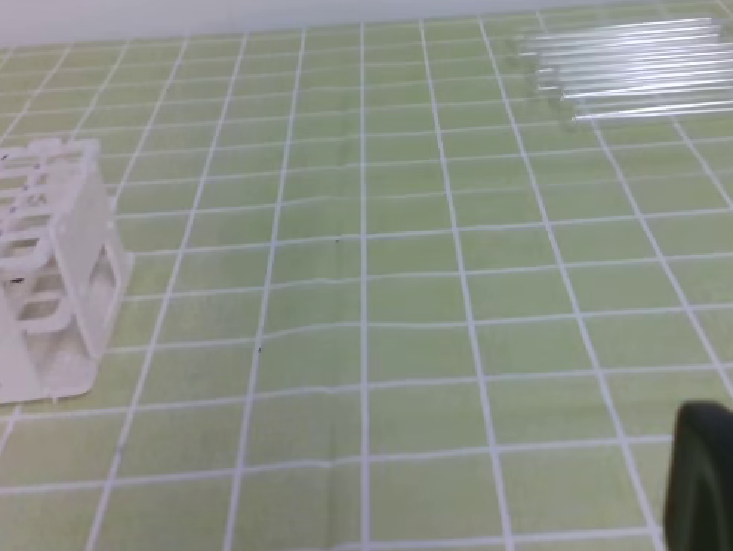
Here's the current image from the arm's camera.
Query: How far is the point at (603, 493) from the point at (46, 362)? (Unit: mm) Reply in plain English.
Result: Between the point at (603, 493) and the point at (46, 362), the distance is 224 millimetres.
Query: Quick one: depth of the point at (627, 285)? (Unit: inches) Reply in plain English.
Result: The range from the camera to the point at (627, 285) is 16.0 inches.
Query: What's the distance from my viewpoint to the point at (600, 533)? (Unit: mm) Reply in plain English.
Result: The distance between the lens and the point at (600, 533) is 293 millimetres.
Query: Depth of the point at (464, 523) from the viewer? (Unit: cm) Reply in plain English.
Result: The depth of the point at (464, 523) is 30.1 centimetres.
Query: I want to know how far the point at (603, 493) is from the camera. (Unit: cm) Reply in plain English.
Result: The point at (603, 493) sits 30.7 centimetres from the camera.
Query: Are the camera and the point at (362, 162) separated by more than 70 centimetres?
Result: No.
